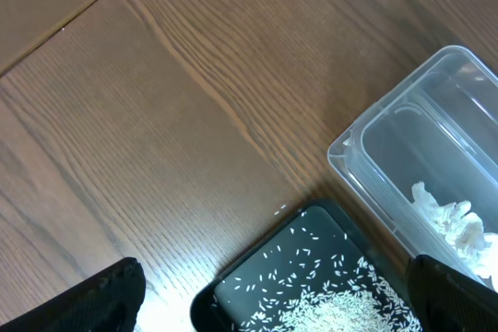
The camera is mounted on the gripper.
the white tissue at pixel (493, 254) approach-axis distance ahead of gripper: 0.16 meters
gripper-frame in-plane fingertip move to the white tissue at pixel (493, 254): right 0.22 meters, then down 0.14 meters
